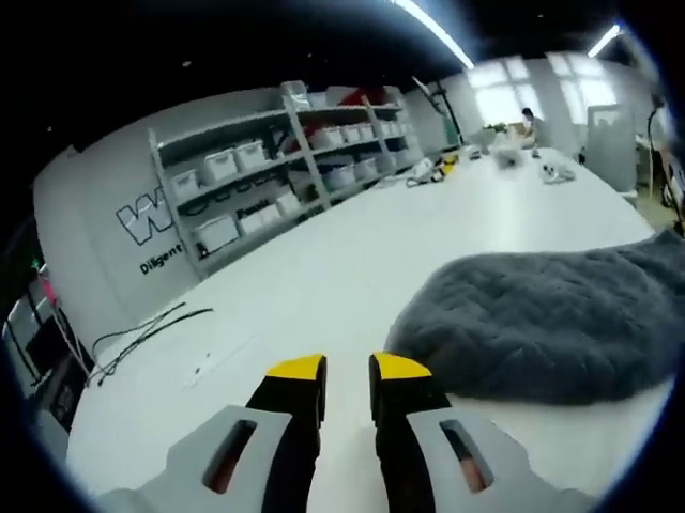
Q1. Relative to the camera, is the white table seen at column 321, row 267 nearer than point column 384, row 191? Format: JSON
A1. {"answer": true}

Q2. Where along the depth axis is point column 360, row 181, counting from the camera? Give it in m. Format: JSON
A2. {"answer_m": 2.976}

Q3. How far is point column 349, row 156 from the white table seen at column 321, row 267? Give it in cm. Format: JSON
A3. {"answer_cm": 366.6}

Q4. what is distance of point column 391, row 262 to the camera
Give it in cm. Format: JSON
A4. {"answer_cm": 35.5}

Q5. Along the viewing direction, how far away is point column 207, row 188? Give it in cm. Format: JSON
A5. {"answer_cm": 158.3}

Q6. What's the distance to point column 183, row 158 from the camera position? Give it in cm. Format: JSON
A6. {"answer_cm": 182.0}

